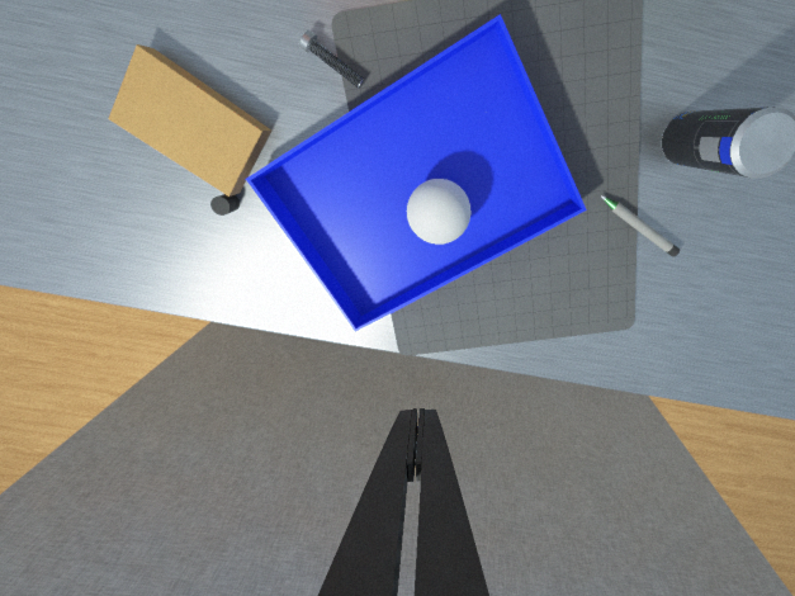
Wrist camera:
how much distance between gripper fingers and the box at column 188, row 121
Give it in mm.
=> 435 mm
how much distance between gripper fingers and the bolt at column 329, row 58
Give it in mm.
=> 401 mm
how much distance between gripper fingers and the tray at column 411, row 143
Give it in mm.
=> 373 mm
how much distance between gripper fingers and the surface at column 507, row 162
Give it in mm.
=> 375 mm
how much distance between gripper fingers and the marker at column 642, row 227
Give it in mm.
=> 419 mm
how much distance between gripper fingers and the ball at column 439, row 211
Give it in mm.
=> 298 mm
